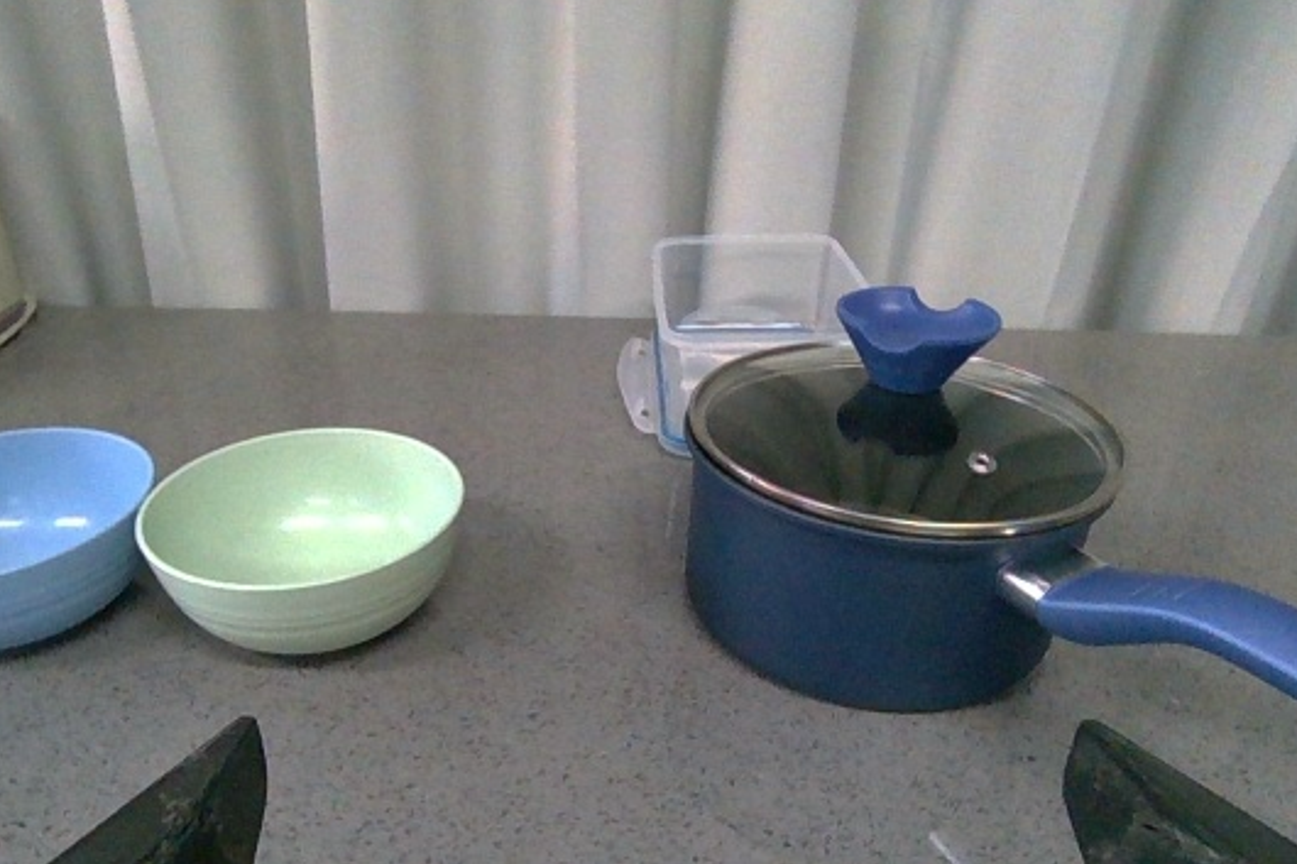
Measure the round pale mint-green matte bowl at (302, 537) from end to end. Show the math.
Physical size ≈ 12.6 cm
Opposite edges: (135, 542), (453, 542)
Apparent size = 453 − 135 = 318 px
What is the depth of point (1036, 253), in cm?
72.8
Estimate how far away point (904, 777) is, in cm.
34.9
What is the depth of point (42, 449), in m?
0.47
